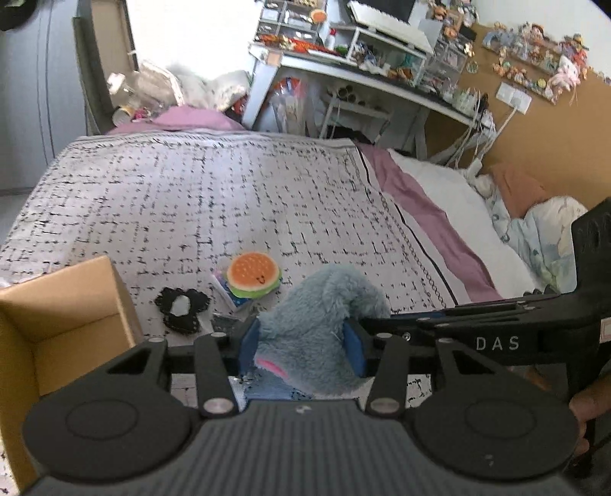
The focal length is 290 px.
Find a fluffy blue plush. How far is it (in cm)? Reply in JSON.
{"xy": [300, 348], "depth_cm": 14.1}
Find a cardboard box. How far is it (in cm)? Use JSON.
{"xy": [67, 321], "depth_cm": 22.5}
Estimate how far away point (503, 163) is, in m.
0.788
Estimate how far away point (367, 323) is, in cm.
14.8
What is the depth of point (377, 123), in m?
1.112
